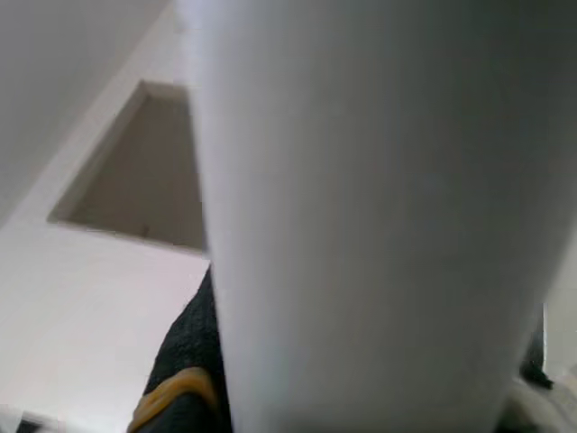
Operator: Does pixel (387,148) sit beyond the 40 millimetres mark from the camera? Return a boolean.
Robot: True
Operator: Please report the distance between the lens and pixel (250,320). No need to be exact. Say it as you would aloud.
Robot: Sixty-seven millimetres
Operator: What's the distance from my viewpoint to pixel (291,161)? No need to be exact. Say it as you would aloud.
Robot: Fifty-five millimetres
Operator: What is the distance between the camera and pixel (245,309)? No need to be exact. Say it as you would aloud.
Robot: Sixty-six millimetres
Operator: How much distance lies between pixel (245,309) and pixel (236,258), point to point? No need to be exact. Say it as you would aloud.
Robot: Ten millimetres
